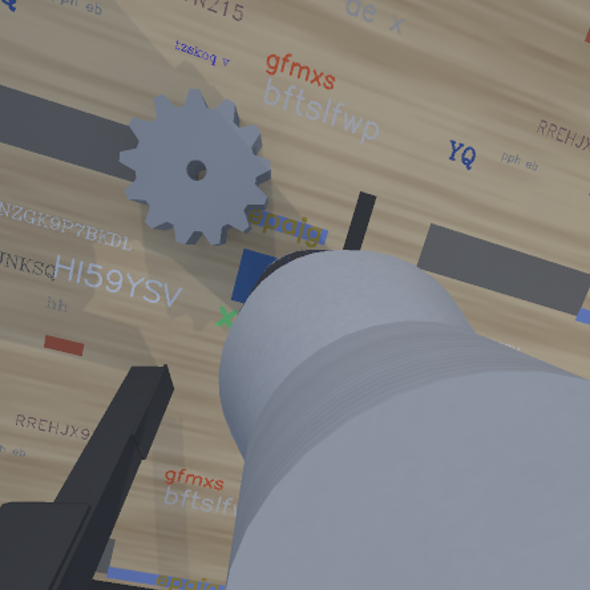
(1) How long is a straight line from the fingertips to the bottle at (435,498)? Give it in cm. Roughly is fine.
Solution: It's 11 centimetres.
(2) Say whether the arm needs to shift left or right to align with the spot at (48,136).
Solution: Easy: left.
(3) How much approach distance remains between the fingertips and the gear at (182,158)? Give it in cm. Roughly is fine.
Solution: It's 3 centimetres.
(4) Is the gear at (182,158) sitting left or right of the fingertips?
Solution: Looks like left.
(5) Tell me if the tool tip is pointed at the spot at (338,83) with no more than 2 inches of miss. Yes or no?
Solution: No.
